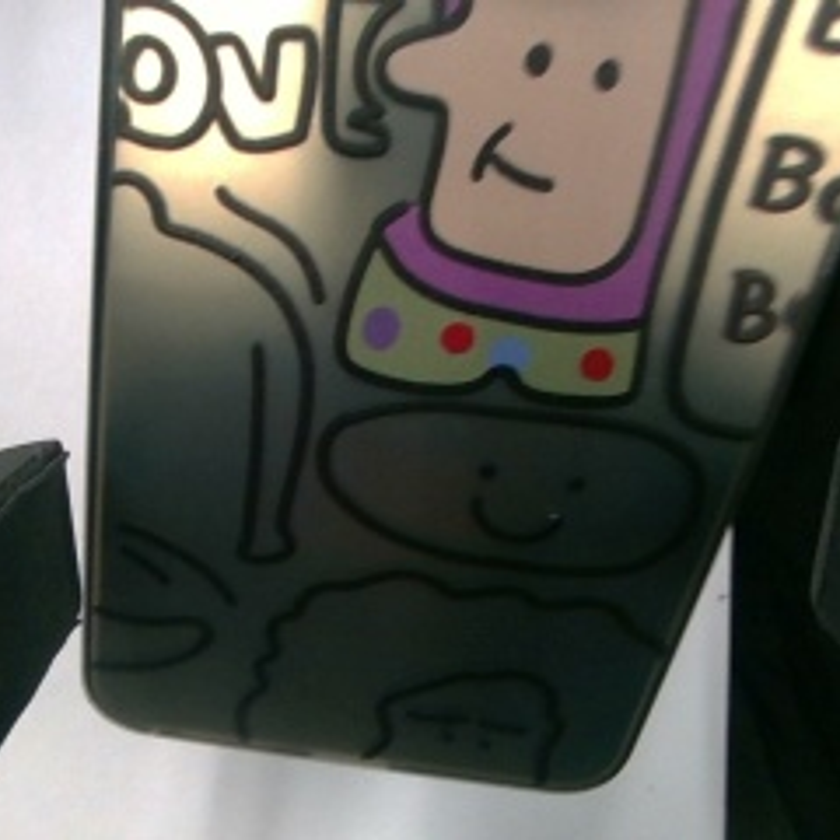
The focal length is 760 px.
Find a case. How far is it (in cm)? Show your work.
Location: (428, 404)
Edge pixels: (91, 377), (777, 396)
Size in pixels = sqrt((777 - 91)^2 + (396 - 377)^2) = 686 px
True size ≈ 7.9 cm
Distance = focal length * true size / size in pixels = 760 * 7.9 / 686 = 8.8 cm
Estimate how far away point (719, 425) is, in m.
0.09
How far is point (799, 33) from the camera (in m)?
0.07
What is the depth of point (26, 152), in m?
0.19
